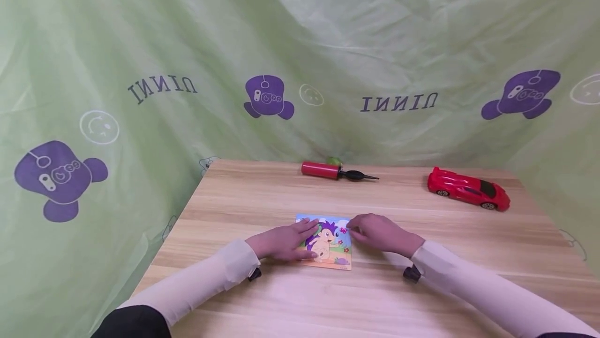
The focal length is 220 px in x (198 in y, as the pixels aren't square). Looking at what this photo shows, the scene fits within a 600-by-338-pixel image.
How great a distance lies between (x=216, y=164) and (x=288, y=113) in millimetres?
353

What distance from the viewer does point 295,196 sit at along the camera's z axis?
668 mm

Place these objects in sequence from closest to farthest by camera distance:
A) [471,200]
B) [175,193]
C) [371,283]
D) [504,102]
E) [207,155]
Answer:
[371,283]
[504,102]
[471,200]
[175,193]
[207,155]

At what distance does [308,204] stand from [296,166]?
0.177 meters

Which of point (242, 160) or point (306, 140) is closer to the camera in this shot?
point (306, 140)

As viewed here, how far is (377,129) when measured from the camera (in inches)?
23.61

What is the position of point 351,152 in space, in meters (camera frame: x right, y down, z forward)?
(0.164, -0.060, 0.707)

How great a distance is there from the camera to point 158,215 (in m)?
0.599

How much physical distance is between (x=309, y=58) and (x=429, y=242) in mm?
472

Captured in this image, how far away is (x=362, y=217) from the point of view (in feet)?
1.607

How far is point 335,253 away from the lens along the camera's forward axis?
1.742ft

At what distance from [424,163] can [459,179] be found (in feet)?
0.345

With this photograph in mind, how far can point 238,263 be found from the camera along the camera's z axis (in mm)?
405

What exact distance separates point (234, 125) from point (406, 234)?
1.851ft

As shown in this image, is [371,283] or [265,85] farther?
[265,85]

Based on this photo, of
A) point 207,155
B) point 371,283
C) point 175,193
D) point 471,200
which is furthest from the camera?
point 207,155

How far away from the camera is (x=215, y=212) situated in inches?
25.09

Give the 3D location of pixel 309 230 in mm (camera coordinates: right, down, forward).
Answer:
(22, 174, 557)

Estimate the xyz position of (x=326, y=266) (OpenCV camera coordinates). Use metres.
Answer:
(0.060, 0.250, 0.508)

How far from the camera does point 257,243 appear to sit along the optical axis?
45.1 cm

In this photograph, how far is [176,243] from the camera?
0.580m

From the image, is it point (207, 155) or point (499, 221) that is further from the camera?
point (207, 155)

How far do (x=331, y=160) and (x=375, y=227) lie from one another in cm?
32.9
